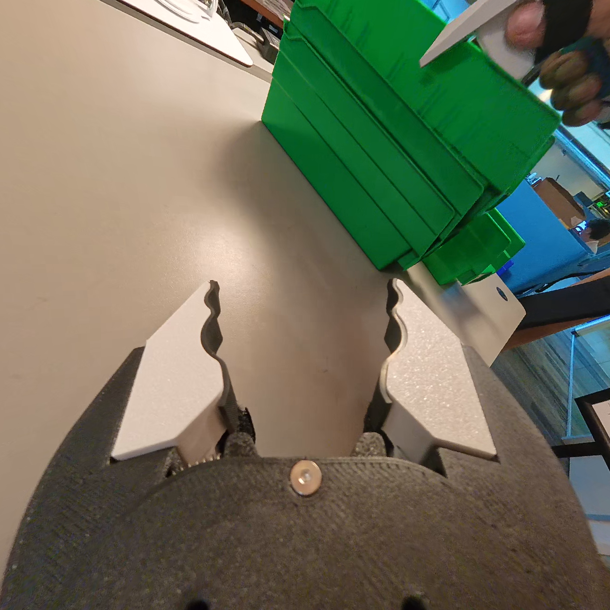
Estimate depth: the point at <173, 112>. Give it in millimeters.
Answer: Roughly 254 millimeters
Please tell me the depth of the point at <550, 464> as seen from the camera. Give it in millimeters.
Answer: Roughly 56 millimeters
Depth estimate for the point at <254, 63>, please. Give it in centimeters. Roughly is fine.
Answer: Roughly 46 centimeters
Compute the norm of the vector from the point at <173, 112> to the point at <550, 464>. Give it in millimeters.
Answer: Roughly 353 millimeters
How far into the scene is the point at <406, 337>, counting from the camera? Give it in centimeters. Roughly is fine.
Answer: Roughly 9 centimeters
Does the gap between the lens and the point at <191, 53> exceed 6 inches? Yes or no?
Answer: Yes
